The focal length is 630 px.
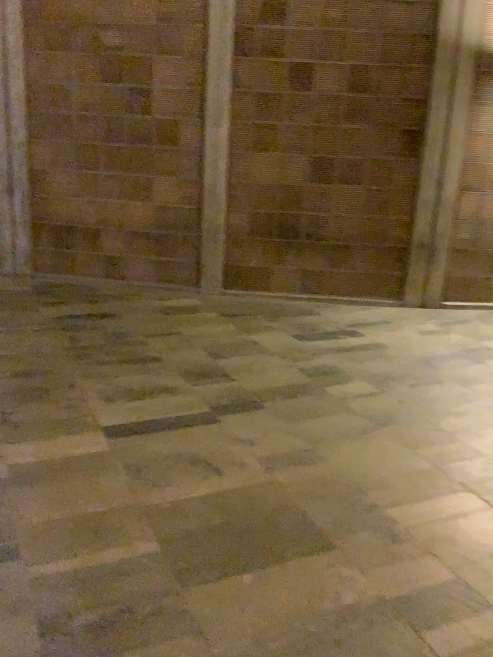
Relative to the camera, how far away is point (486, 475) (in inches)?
113

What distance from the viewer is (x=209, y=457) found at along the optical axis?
2.94 metres

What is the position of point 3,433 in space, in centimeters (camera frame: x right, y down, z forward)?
(-117, 51, 307)

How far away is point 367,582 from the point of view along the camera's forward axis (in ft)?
7.02

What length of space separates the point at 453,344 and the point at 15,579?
3.59 m

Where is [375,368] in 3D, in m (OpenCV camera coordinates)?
(0.85, 0.26, 4.18)

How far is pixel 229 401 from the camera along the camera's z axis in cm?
359

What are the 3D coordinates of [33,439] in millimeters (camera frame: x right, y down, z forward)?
(-1011, 529, 3017)

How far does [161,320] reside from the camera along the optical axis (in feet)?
16.2

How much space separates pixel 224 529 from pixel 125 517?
1.25 feet

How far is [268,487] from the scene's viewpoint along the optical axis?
8.87ft

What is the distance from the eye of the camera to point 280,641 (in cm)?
188

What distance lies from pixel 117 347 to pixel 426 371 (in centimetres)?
208

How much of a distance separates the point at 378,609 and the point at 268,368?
2.19 metres

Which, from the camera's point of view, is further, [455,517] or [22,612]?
[455,517]

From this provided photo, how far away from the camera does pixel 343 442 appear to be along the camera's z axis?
10.3 feet

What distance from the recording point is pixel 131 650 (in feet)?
5.95

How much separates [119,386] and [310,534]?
1.70 metres

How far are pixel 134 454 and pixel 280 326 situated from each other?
2.21 m

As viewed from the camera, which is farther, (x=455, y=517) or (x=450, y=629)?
(x=455, y=517)
